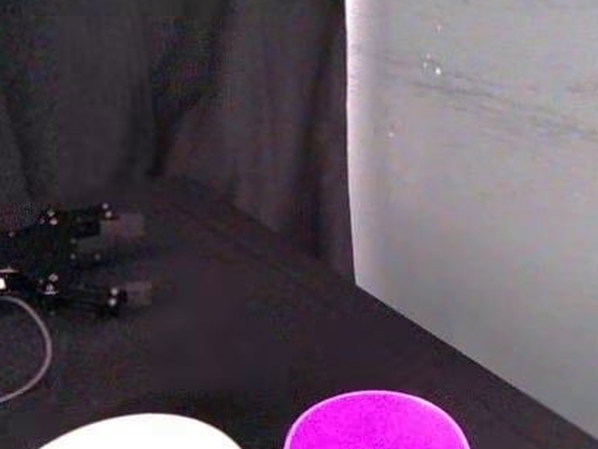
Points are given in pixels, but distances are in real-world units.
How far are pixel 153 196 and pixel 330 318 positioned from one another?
412 millimetres

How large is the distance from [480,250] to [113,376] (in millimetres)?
558

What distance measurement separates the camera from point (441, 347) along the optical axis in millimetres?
514

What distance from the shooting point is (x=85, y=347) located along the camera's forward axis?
52.5 cm

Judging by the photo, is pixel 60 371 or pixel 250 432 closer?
pixel 250 432

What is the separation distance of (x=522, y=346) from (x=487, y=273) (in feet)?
0.388

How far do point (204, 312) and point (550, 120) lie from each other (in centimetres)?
47.3

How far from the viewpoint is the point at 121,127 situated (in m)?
0.892

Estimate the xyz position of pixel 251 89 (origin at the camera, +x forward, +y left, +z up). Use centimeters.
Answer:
(95.0, 7.4, 21.5)

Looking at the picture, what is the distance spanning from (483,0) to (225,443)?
655 millimetres

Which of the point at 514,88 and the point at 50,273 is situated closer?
the point at 50,273

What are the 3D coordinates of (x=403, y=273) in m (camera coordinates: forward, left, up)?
(0.996, -0.183, -0.086)

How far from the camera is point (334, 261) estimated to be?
0.958 meters

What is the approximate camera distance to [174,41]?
0.876 m

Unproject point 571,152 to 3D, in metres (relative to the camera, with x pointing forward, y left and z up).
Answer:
(0.683, -0.330, 0.088)

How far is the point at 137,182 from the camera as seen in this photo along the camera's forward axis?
914 millimetres

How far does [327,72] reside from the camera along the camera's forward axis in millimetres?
885

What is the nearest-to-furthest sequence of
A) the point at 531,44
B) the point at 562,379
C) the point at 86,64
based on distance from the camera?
the point at 531,44, the point at 562,379, the point at 86,64

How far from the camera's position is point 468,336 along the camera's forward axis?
0.898m

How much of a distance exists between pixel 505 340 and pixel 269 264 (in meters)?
0.405

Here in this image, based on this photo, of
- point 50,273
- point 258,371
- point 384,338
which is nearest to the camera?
point 50,273

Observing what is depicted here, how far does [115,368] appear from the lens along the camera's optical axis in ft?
1.626

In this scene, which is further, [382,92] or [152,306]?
[382,92]
